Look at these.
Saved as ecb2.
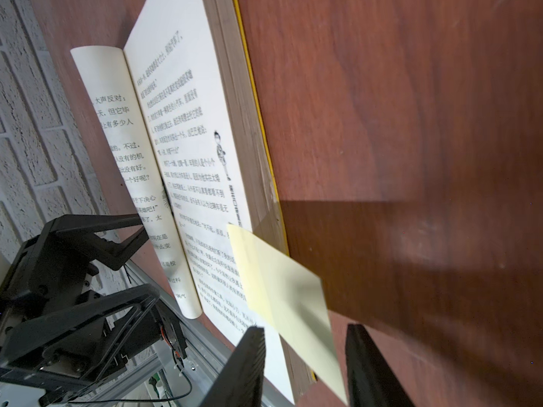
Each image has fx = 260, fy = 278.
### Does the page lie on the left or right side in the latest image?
left

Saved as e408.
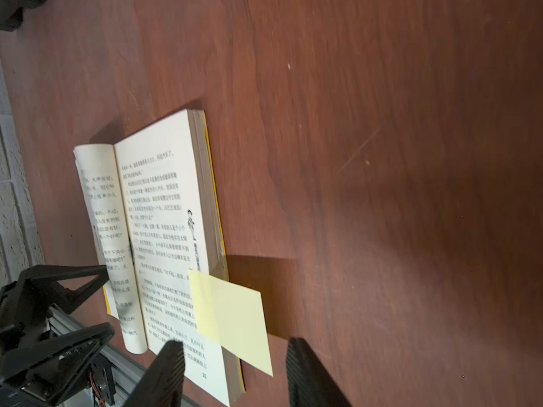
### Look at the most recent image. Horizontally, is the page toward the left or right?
left

